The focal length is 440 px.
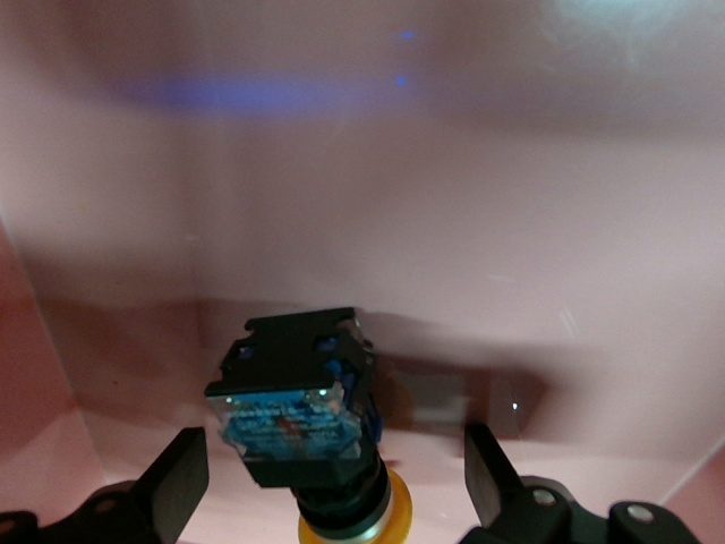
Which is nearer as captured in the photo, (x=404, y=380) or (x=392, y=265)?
(x=392, y=265)

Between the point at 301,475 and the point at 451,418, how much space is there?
0.06 meters

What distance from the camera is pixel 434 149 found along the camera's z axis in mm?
96

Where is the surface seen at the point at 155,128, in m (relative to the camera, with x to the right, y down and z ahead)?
(-0.049, -0.034, 0.101)

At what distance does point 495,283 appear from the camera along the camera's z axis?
0.371ft

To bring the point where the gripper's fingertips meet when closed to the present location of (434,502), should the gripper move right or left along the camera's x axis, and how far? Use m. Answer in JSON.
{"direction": "right", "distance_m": 0.038}

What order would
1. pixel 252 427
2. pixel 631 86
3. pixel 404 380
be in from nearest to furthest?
pixel 631 86 < pixel 252 427 < pixel 404 380

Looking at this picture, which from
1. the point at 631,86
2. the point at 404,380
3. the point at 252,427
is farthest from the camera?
the point at 404,380

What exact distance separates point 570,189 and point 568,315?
0.04 metres

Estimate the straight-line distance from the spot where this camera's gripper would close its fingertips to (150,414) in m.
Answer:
0.07

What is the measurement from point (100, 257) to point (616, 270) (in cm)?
13.9

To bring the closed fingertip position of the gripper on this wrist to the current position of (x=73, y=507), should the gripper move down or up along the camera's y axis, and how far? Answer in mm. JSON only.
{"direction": "down", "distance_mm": 38}

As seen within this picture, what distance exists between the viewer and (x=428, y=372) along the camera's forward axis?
13.4 centimetres

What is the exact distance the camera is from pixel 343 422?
101mm

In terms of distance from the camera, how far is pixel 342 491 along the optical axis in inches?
4.68

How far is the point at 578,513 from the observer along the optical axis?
10.3cm

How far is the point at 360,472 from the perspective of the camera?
11.9 centimetres

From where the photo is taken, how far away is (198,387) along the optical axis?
0.501ft

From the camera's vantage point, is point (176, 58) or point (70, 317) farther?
point (70, 317)

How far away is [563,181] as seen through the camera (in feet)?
0.32

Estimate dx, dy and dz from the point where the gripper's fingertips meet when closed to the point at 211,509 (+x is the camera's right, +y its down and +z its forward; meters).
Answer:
(-0.061, 0.050, 0.038)

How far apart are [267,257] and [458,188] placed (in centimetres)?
5.3

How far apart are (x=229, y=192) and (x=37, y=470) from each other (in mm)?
136

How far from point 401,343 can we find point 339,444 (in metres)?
0.04

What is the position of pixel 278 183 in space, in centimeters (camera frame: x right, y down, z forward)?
(-2.1, -2.2, 10.5)

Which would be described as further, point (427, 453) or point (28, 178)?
point (427, 453)

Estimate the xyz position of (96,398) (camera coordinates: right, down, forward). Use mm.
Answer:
(-102, 47, 165)
